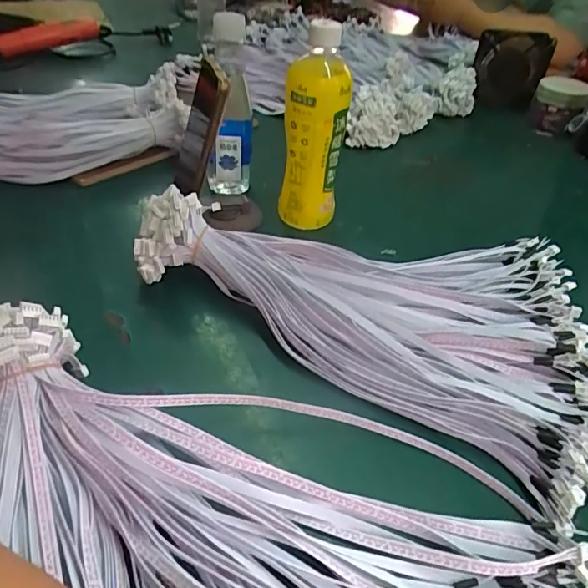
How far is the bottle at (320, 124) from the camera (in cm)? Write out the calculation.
Opposite edges: (322, 17), (311, 230)
True size ≈ 21.7 cm
Apparent size = sqrt((322 - 311)^2 + (230 - 17)^2) = 213 px
Focal length ≈ 490 px
Distance = focal length * true size / apparent size = 490 * 21.7 / 213 = 49.9 cm
